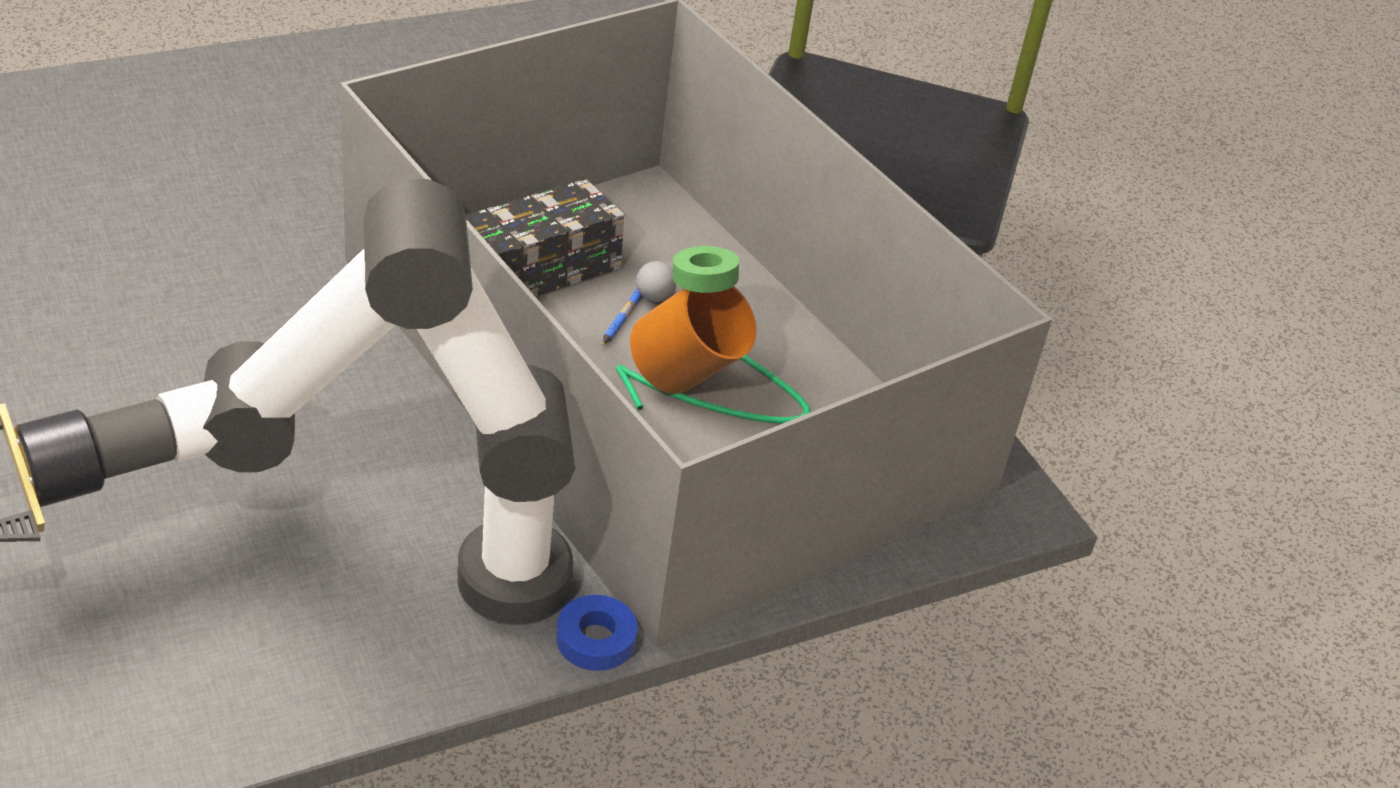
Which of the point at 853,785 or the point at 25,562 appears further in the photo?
the point at 853,785

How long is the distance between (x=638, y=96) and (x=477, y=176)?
0.207 m

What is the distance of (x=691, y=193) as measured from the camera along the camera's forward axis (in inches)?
80.06

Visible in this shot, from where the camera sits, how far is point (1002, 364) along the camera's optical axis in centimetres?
159.1

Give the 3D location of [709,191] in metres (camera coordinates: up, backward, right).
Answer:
(0.227, -2.000, 0.011)

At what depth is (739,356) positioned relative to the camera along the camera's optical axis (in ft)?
5.633

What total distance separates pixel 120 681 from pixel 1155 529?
6.333ft

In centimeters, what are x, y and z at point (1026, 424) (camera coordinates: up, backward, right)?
(-5.3, -310.8, 56.8)

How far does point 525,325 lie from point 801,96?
1491 millimetres

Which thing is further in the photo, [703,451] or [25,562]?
[703,451]

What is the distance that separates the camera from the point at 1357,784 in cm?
260.8

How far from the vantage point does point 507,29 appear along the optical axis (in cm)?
226.0

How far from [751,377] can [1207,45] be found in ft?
8.891

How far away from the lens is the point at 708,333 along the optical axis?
5.894ft

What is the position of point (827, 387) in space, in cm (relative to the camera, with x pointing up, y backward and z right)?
(0.7, -182.0, 13.0)

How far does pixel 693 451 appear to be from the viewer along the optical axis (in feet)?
5.675

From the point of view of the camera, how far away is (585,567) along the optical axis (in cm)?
160.9

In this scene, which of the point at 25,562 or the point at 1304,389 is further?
the point at 1304,389

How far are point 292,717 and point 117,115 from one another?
0.885 metres

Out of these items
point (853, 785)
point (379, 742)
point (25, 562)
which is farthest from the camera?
point (853, 785)

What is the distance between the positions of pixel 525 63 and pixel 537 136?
9.9cm

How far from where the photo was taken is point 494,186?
1.943 meters

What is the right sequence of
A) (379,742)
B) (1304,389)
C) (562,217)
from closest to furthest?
(379,742) < (562,217) < (1304,389)
